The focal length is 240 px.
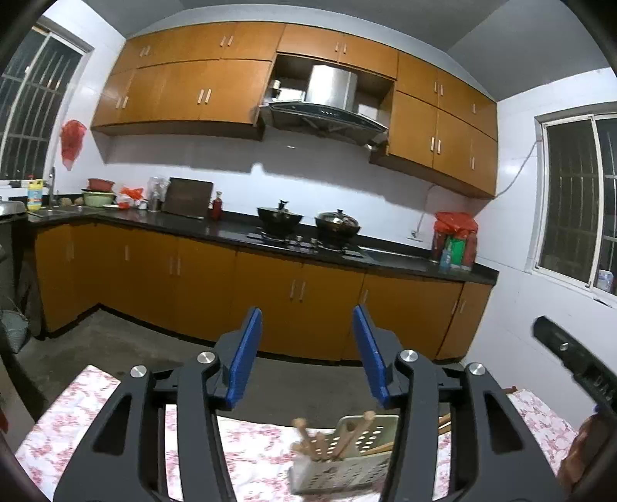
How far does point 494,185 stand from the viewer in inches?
60.40

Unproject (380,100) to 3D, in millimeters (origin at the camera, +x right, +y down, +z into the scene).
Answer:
(613, -1262, 1643)

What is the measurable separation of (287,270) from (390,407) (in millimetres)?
1264

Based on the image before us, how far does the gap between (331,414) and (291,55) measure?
2.273 m

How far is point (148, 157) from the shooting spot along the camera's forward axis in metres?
1.642

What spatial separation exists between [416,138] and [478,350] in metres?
1.732

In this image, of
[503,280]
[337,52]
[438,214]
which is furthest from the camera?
[438,214]

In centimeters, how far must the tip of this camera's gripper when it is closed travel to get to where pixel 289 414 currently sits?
119.0

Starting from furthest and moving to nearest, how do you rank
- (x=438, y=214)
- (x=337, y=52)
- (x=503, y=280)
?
(x=438, y=214) → (x=503, y=280) → (x=337, y=52)

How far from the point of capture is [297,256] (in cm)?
131.5

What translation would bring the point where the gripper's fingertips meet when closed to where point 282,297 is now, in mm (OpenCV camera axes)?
(-143, 232, 1220)

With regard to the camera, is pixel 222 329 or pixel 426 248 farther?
pixel 426 248

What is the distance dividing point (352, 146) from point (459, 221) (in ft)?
3.664

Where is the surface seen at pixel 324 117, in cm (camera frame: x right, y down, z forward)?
(10.2, -83.1, 132.4)

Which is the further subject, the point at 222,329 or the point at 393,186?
the point at 393,186

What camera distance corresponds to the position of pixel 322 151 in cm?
176.2

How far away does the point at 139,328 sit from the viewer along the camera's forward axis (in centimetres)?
132.5

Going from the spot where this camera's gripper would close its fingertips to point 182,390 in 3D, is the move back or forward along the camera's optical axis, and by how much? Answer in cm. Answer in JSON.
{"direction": "back", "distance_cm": 6.9}

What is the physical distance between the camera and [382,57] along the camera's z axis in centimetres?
129.2

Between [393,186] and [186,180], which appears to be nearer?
[186,180]

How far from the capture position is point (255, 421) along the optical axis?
3.002 feet

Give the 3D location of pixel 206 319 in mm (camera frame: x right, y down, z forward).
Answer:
(-632, 431, 1349)

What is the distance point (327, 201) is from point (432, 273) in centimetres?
95.3

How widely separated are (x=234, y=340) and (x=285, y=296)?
127.8 cm

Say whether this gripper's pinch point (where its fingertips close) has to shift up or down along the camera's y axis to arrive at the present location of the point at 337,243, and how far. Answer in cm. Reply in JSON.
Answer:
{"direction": "up", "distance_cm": 8.5}

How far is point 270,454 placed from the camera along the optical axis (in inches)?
10.66

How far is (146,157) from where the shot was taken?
64.63 inches
